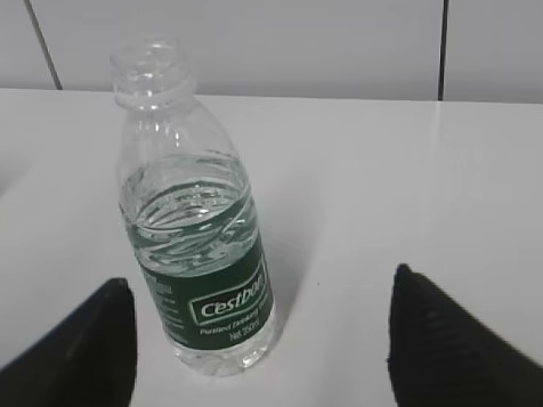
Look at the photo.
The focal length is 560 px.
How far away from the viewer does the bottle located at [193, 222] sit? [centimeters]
23.8 centimeters.
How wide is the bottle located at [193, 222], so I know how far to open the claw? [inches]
2.3 inches.
